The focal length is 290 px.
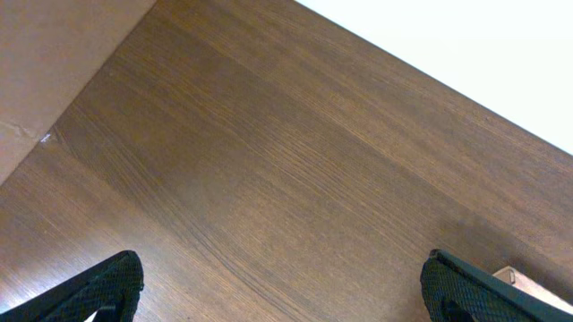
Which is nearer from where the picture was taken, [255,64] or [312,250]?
[312,250]

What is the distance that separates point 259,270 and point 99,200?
271 millimetres

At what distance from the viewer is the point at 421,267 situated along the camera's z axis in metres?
0.400

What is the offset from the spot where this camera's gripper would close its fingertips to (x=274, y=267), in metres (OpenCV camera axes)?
(-0.018, 0.117, 0.317)

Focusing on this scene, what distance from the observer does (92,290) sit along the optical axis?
0.232 ft

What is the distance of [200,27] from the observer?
0.500 meters

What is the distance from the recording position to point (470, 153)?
42.8 cm

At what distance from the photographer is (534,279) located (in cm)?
38.9

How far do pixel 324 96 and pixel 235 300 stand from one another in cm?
33.2

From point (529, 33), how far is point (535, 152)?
19.4 cm

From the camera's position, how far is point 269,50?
0.483 meters

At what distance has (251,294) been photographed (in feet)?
1.334

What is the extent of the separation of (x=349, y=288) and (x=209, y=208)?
0.759 ft

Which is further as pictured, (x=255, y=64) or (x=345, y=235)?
(x=255, y=64)

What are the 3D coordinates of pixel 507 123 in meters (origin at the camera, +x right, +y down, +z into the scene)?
(0.331, -0.058, 0.434)

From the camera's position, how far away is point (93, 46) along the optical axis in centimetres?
46.4

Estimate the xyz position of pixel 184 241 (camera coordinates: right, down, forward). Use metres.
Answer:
(-0.152, 0.118, 0.427)

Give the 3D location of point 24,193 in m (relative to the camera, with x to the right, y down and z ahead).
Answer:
(-0.419, 0.050, 0.458)

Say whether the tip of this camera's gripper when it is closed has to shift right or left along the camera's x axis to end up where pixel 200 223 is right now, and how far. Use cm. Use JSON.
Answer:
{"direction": "left", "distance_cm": 12.9}

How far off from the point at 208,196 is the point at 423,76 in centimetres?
38.4

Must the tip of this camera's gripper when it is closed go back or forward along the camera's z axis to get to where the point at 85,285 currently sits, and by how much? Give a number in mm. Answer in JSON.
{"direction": "back", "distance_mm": 26}

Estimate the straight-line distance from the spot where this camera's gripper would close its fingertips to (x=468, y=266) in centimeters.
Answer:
5.3

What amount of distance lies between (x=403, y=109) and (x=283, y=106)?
18.6 centimetres

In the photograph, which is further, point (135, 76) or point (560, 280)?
point (135, 76)

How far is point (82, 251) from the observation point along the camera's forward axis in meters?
0.434
